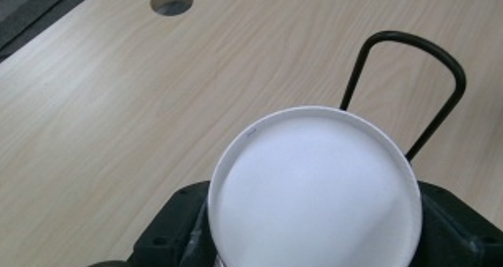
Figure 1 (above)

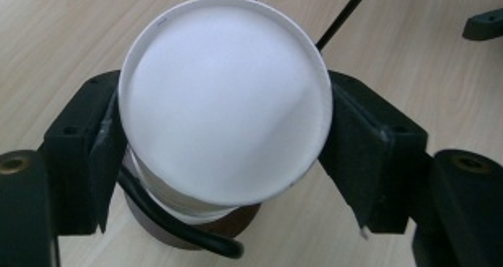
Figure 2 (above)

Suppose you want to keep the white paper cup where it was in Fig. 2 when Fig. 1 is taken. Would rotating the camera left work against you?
yes
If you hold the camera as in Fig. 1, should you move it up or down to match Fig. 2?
down
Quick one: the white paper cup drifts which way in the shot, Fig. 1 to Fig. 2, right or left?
left
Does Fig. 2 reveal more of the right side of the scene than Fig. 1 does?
yes
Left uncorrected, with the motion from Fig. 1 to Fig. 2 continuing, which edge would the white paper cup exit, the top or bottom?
top
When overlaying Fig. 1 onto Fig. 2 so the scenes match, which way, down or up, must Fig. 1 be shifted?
up
